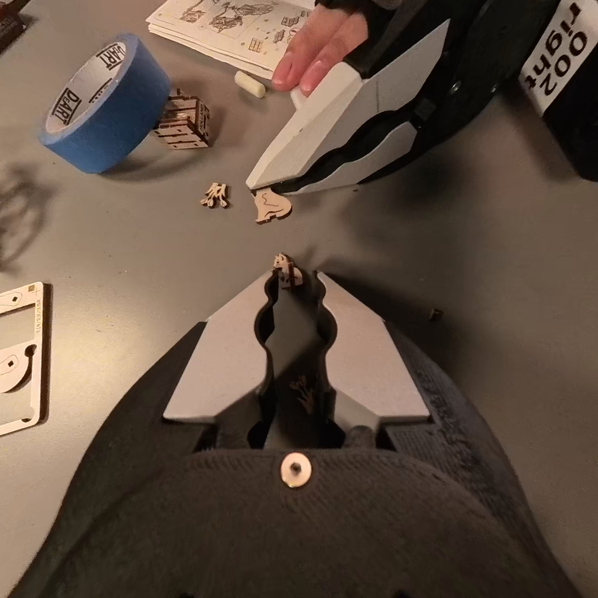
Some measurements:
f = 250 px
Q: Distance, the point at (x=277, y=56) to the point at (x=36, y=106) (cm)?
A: 22 centimeters
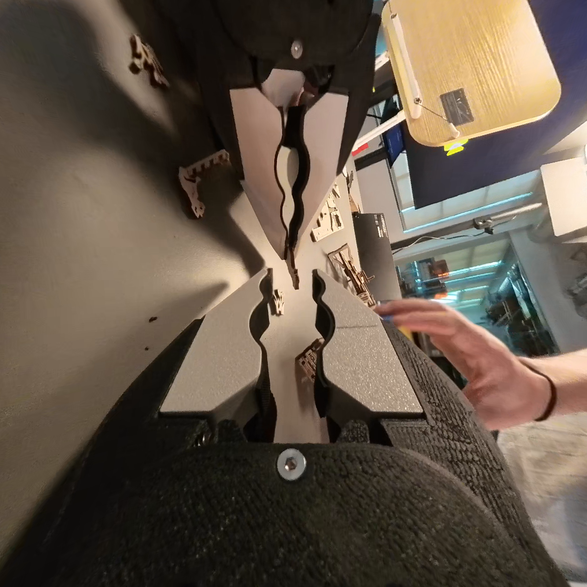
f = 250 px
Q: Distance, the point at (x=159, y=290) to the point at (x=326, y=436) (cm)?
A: 18 centimeters
